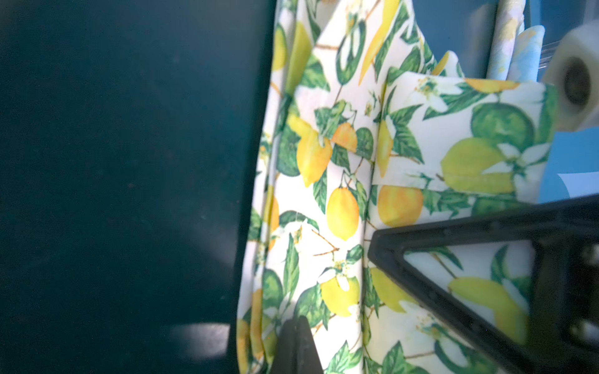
Which is nearer in depth, the point at 237,288 or the point at 418,199?

The point at 237,288

Which is nearer in depth, the point at 255,245 or the point at 406,79?

The point at 255,245

Which is nearer in depth, the point at 299,341 or the point at 365,296?

The point at 299,341

How far away from the viewer does the point at 328,192 sit? Roughly is fine.

Approx. 93 mm

